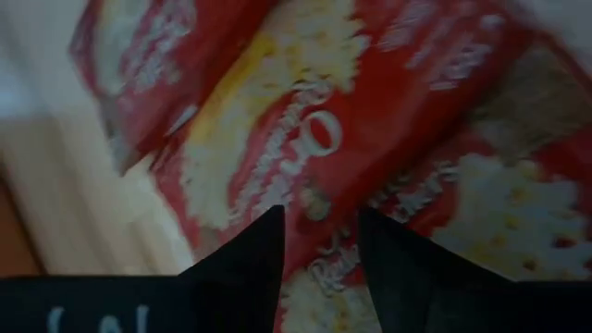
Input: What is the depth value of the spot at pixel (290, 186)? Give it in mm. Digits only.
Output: 121
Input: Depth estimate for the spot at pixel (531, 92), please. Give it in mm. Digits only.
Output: 92
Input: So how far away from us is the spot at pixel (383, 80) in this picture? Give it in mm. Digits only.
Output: 102
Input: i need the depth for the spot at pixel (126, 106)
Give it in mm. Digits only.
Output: 161
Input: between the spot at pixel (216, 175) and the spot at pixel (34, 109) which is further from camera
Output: spot at pixel (34, 109)
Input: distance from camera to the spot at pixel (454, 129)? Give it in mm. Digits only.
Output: 100
